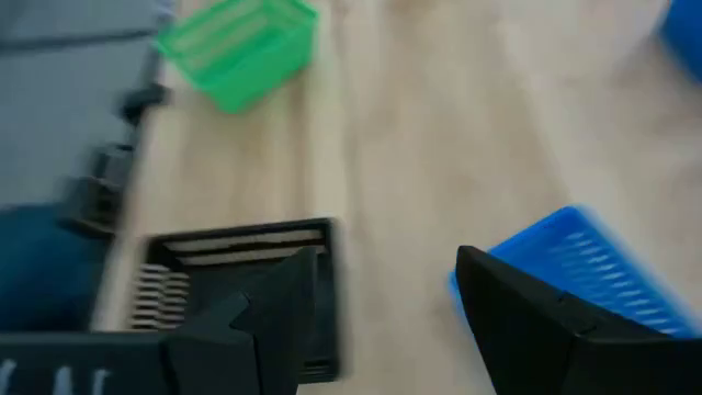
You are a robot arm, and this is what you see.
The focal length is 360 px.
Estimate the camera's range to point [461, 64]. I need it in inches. Somewhere near 15.8in.
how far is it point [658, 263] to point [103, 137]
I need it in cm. Just about 177.1cm.
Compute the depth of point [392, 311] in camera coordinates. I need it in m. Roughly 0.288m from the viewpoint.
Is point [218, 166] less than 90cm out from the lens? Yes.
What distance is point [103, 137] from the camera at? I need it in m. Somewhere near 1.462m.
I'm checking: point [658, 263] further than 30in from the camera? No.
